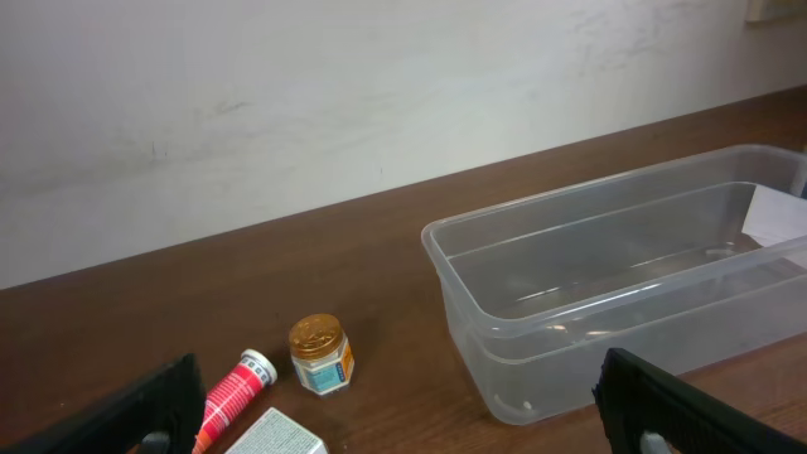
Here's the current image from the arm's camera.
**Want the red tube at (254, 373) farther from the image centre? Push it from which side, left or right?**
Right

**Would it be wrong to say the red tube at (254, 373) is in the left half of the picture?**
No

